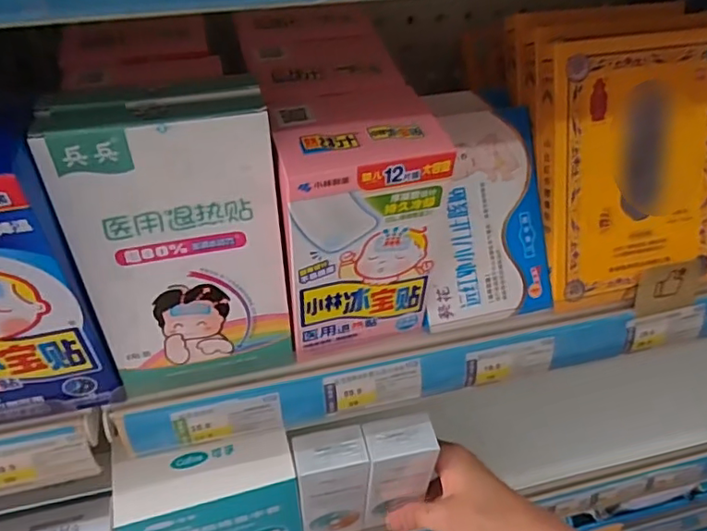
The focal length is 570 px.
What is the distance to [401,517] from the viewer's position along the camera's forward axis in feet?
1.465

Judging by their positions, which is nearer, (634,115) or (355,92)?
(355,92)

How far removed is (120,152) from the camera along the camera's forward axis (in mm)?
248

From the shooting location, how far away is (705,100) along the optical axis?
0.369 metres

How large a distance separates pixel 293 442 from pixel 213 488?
0.062 m

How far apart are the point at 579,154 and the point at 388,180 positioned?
15.2cm

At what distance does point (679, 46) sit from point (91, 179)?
350 mm

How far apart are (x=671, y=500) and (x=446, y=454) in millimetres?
437

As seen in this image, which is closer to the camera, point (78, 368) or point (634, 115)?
point (78, 368)

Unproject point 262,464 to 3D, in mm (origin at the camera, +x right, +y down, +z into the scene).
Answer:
(-65, 141, 400)

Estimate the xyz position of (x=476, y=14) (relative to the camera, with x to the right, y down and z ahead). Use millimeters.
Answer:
(99, -203, 457)

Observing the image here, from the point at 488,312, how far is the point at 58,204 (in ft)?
0.852

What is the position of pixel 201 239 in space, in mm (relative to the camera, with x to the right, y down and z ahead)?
(-78, -13, 288)

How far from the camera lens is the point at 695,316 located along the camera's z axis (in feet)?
1.361

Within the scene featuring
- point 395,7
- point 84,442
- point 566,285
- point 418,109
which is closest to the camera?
point 418,109

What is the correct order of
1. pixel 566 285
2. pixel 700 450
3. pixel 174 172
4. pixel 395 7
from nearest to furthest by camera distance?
pixel 174 172 < pixel 566 285 < pixel 395 7 < pixel 700 450

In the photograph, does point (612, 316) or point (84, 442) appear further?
point (612, 316)

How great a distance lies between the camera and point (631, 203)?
14.88 inches

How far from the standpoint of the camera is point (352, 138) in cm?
28.0

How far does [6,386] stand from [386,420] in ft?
0.797

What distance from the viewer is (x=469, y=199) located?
0.369 meters

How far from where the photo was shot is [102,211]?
263mm

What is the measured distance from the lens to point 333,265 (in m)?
0.309
